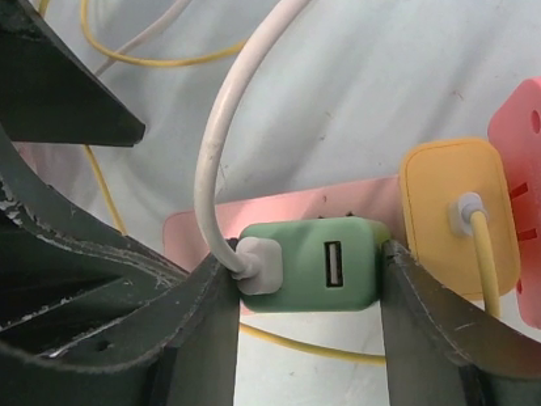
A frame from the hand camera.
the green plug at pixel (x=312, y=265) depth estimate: 13.6 centimeters
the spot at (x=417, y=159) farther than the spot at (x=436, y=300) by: 4.5 centimeters
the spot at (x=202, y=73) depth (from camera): 23.8 centimeters
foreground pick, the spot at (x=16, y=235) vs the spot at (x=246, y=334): the spot at (x=16, y=235)
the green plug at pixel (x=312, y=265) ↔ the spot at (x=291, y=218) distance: 5.4 centimeters
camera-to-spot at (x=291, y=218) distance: 18.9 centimeters
